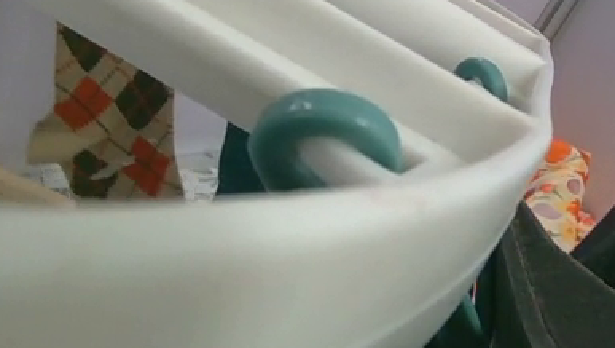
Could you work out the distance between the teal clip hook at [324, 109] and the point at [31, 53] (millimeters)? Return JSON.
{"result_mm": 538}
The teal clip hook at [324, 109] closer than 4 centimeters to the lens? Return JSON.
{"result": false}
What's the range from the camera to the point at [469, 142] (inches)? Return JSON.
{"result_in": 4.6}
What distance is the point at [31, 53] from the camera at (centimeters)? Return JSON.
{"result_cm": 58.9}
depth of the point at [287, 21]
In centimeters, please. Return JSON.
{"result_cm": 12.5}
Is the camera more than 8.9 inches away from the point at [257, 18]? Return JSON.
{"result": false}
